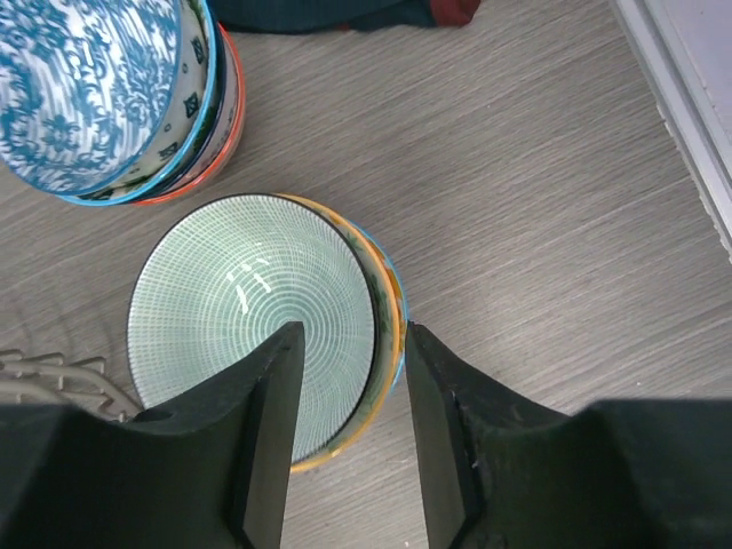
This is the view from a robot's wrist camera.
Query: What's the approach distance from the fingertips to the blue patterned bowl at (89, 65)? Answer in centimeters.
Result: Roughly 15.4 cm ahead of the tips.
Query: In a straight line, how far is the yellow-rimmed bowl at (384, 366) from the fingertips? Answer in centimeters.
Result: I estimate 3.2 cm.
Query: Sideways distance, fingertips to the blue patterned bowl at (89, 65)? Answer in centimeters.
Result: It's 14.0 cm to the left.
